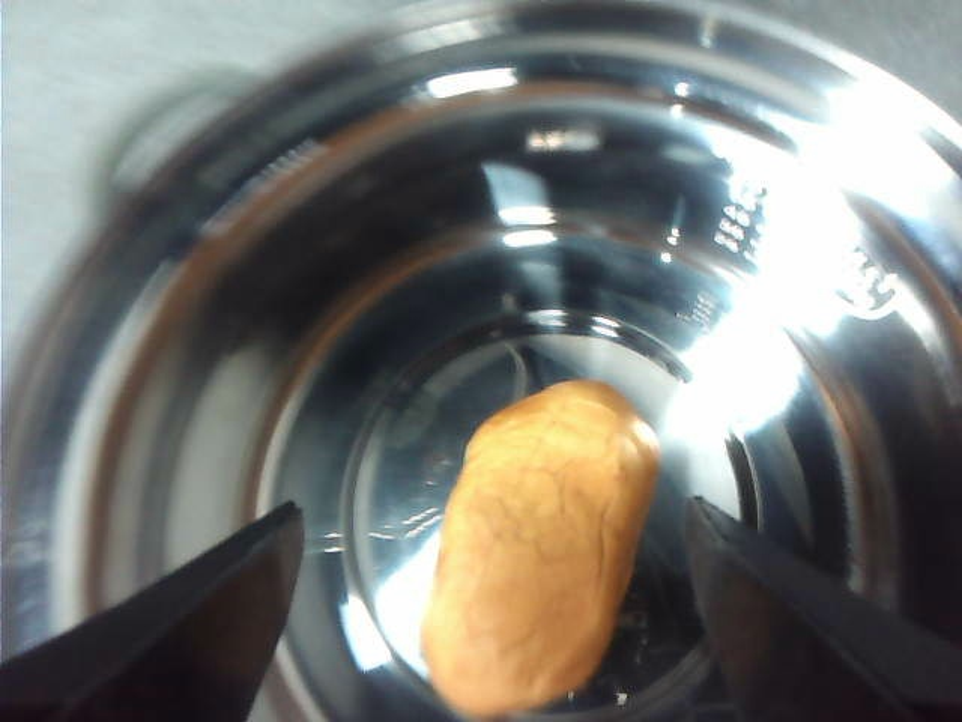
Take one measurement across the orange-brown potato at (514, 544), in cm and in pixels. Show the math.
True size ~ 4.8 cm
Edge pixels: (441, 526), (631, 573)
Apparent size = sqrt((631 - 441)**2 + (573 - 526)**2) = 196 px
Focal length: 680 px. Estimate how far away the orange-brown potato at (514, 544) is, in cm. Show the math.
Depth = focal length * true size / apparent size = 680 * 4.8 / 196 = 16.7 cm
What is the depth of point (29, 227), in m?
0.34
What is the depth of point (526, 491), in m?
0.16
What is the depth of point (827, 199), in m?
0.17
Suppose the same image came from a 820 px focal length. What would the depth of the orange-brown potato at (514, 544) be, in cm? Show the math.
Depth = focal length * true size / apparent size = 820 * 4.8 / 196 = 20.1 cm
